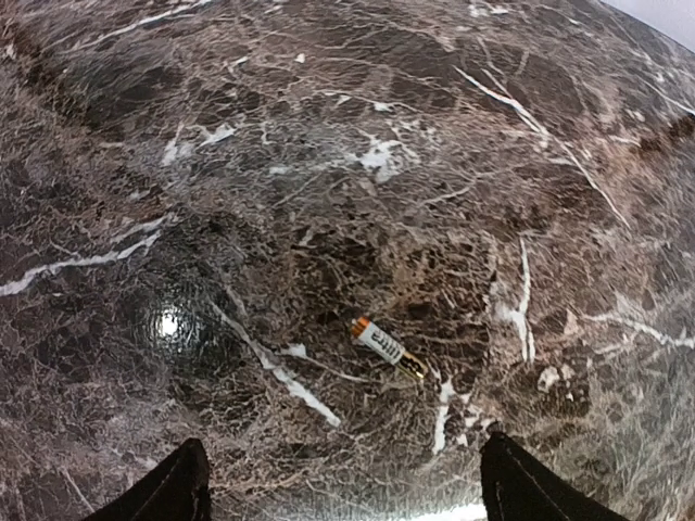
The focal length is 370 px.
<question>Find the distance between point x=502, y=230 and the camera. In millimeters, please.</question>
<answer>Close to 200 millimeters.</answer>
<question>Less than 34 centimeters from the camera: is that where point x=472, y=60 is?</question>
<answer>yes</answer>
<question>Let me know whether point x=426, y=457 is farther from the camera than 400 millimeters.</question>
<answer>no</answer>
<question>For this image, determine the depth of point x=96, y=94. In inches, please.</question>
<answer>Somewhere near 7.5 inches.</answer>
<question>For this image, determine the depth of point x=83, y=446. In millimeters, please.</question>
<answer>151 millimeters, roughly.</answer>
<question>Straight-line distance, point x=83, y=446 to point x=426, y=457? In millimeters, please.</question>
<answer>Looks like 184 millimeters.</answer>
